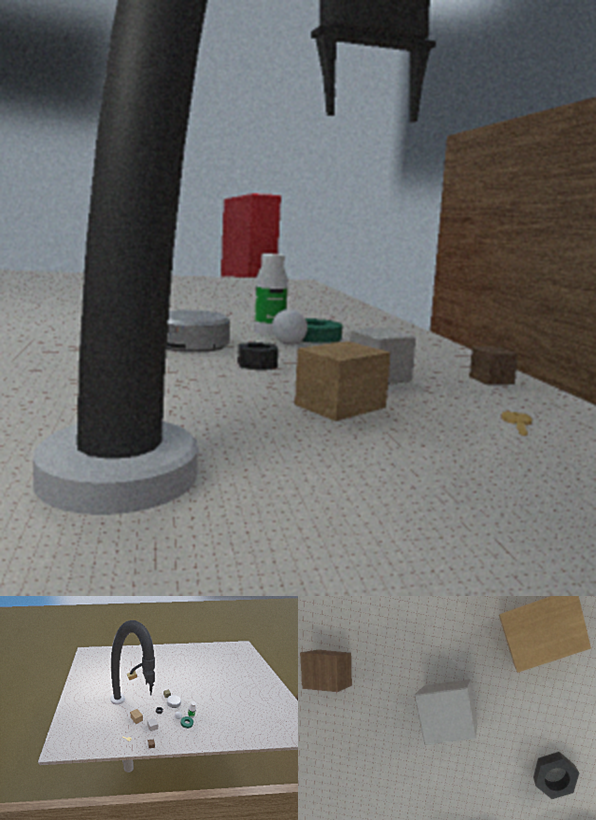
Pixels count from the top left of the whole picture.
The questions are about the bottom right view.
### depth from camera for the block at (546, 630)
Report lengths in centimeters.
~26.3 centimeters

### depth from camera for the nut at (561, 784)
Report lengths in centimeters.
~33.2 centimeters

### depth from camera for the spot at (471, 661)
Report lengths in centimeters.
~32.5 centimeters

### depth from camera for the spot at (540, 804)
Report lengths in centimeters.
~35.1 centimeters

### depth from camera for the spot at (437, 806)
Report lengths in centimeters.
~36.7 centimeters

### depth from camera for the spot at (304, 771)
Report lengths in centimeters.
~37.6 centimeters

